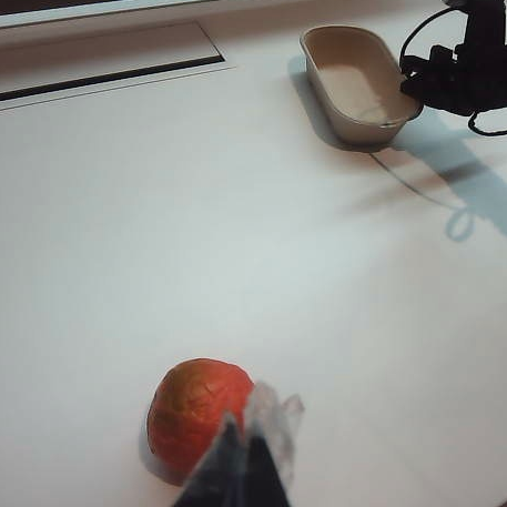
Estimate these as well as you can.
Q: Based on this wrist cam shot, is the orange left of where the TCP is now? (yes/no)
A: yes
Q: How far in front of the end effector tip, along its axis, is the orange?
A: 6.6 in
